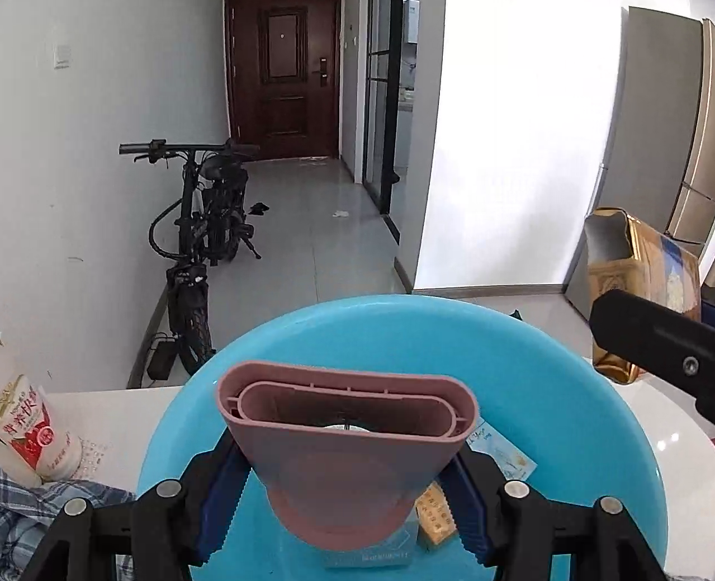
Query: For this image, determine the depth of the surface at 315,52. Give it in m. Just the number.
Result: 3.00
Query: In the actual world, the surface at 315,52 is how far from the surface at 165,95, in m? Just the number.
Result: 2.15
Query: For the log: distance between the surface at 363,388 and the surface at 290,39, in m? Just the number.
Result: 3.92
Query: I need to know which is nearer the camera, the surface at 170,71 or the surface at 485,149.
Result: surface at 485,149
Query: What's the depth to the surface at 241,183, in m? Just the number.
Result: 1.74
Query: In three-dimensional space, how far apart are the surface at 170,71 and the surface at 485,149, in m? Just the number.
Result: 1.77
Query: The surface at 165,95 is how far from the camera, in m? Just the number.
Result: 1.50
